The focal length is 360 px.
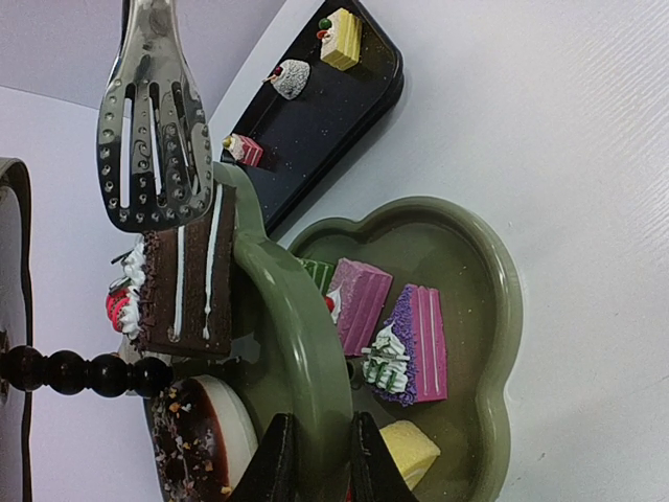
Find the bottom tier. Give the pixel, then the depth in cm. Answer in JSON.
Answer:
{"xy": [491, 315], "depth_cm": 18.7}

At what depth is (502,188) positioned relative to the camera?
0.664ft

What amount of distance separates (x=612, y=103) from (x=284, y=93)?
388 millimetres

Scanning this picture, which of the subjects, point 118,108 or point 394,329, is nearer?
point 118,108

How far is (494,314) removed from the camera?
0.185 meters

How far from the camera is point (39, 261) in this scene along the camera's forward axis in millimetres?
461

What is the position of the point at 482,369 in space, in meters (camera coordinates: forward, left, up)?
(0.184, -0.091, -0.072)

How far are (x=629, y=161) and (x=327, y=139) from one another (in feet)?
0.938

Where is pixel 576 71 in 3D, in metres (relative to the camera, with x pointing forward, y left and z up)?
(0.165, -0.155, 0.106)

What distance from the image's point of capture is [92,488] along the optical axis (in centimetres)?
34.0

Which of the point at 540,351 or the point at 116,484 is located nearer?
the point at 540,351

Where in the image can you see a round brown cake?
(200,440)

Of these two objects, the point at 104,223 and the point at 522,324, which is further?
the point at 104,223

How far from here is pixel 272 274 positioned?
4.41 inches

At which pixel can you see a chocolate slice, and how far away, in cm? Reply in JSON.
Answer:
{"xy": [183, 272], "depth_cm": 12.5}

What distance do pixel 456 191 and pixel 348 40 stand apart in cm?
22.2

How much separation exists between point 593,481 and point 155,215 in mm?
236

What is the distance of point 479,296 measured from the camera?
0.645ft

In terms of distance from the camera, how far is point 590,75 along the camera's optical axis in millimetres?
158

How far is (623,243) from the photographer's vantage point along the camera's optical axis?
13.7cm
